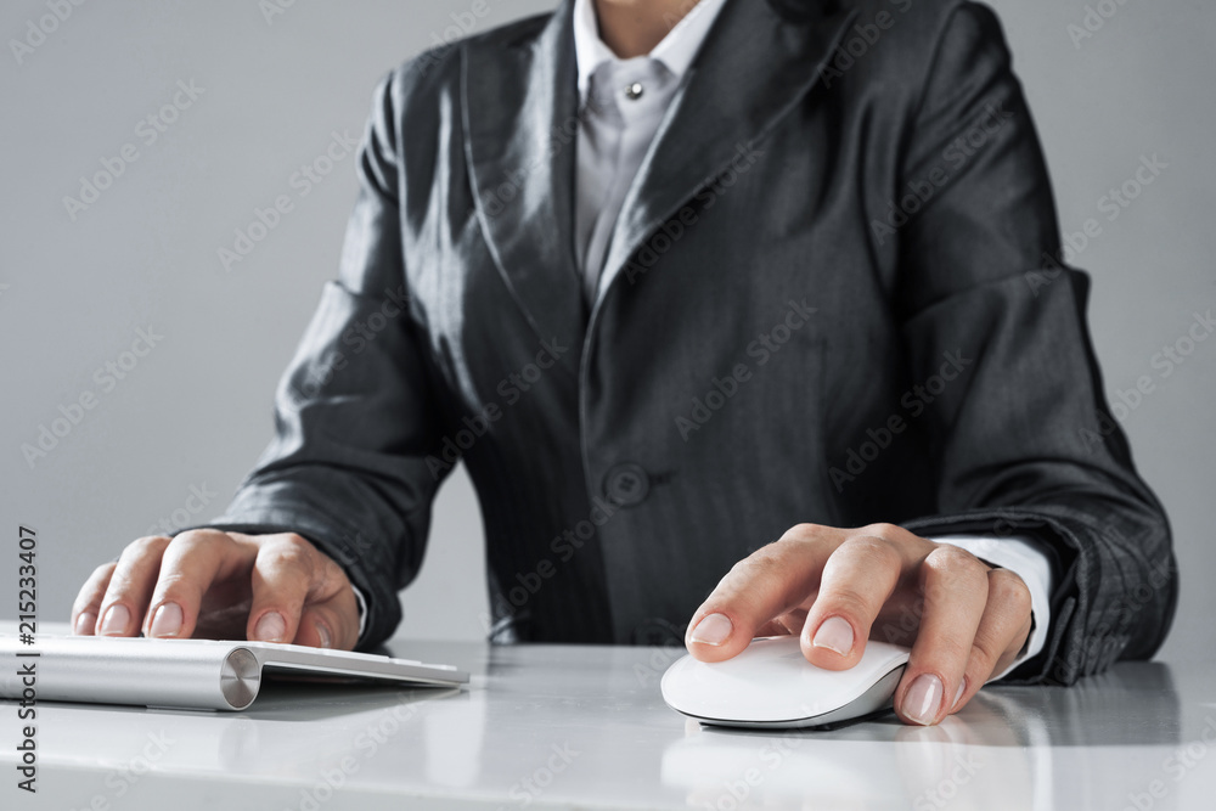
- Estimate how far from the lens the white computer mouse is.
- 49.3 centimetres
